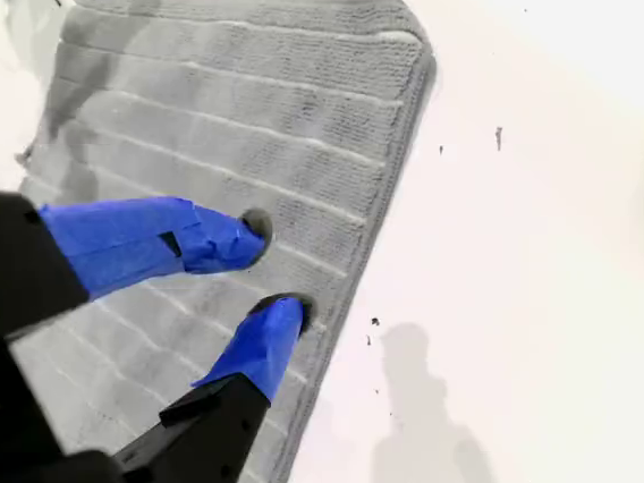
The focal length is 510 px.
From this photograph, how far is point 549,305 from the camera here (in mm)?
157

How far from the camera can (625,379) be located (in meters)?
0.14

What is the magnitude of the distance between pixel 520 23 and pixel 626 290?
0.09 metres

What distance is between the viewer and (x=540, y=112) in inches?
6.33

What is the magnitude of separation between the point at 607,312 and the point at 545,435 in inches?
1.68

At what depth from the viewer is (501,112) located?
0.17 metres

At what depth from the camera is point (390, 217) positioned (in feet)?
0.61

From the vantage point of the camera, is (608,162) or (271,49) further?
(271,49)

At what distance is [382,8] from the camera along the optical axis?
0.629 ft

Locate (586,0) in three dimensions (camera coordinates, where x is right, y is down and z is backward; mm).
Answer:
(80, -73, -154)

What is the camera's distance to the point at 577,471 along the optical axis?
0.15 meters

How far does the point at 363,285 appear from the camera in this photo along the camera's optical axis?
19.2 cm

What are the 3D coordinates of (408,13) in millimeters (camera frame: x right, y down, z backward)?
(31, -82, -186)

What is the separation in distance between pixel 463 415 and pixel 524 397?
0.072 feet

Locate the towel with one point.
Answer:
(228, 107)

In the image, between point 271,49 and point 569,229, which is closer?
point 569,229
